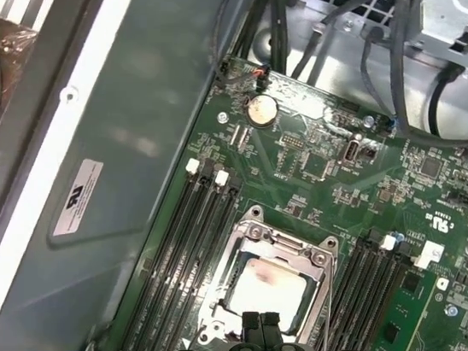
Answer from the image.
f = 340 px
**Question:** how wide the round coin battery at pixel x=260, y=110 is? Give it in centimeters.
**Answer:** 2.0

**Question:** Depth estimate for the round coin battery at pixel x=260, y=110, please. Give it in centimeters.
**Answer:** 23.0

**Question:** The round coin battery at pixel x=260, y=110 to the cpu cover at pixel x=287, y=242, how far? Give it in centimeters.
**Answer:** 9.1

